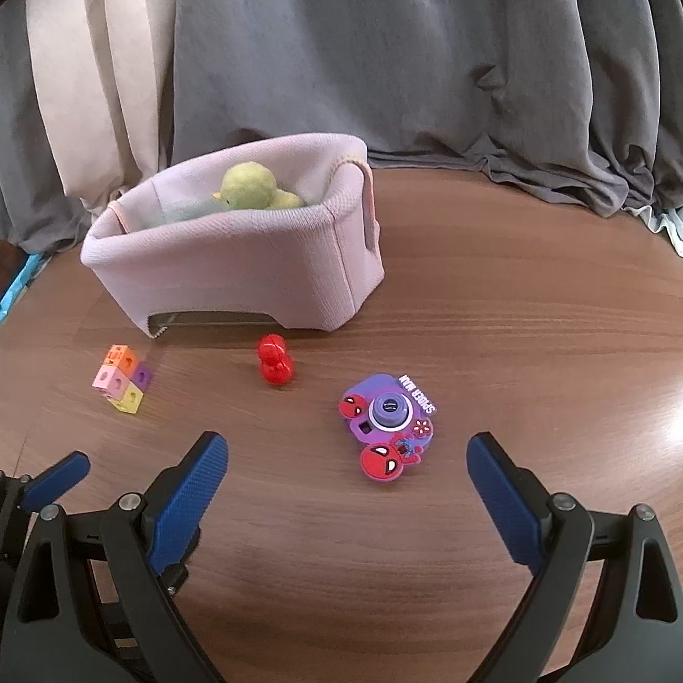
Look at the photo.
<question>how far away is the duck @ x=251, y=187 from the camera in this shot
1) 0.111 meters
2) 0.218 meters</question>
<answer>2)</answer>
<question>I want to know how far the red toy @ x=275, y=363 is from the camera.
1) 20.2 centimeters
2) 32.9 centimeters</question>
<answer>1)</answer>
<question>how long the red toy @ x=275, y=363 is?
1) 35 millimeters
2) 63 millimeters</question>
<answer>1)</answer>
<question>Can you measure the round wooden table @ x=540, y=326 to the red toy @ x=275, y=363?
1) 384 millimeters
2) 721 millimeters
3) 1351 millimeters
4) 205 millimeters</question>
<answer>4)</answer>
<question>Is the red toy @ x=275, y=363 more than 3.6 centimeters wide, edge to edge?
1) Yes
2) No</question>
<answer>2)</answer>
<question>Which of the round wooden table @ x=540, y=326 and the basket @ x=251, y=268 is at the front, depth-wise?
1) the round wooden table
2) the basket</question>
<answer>2)</answer>
